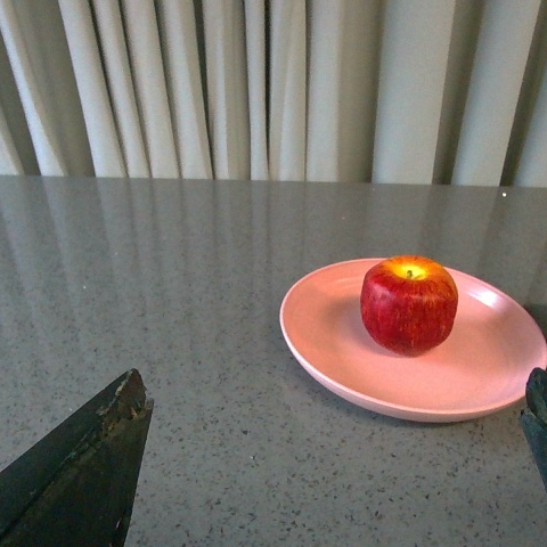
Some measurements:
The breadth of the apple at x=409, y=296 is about 7 centimeters.
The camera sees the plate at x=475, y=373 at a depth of 33 centimeters.
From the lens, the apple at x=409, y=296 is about 31 centimeters away.
